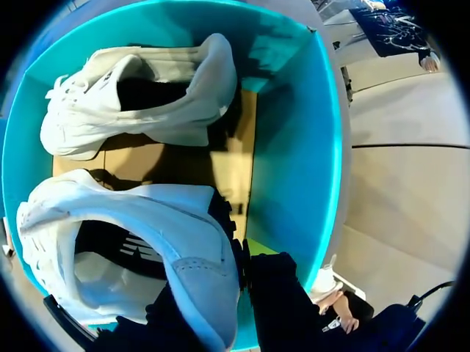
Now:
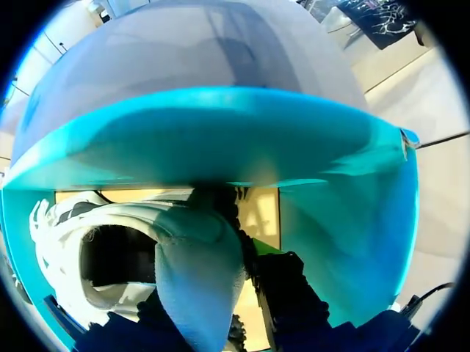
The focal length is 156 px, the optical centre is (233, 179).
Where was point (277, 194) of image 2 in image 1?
[255, 97]
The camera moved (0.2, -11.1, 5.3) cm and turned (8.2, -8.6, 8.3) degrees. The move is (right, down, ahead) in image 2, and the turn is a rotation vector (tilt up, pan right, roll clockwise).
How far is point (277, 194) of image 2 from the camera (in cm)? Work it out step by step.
In image 1: (255, 97)
Lens distortion: too large to triangulate
Depth ≈ 15.7 cm
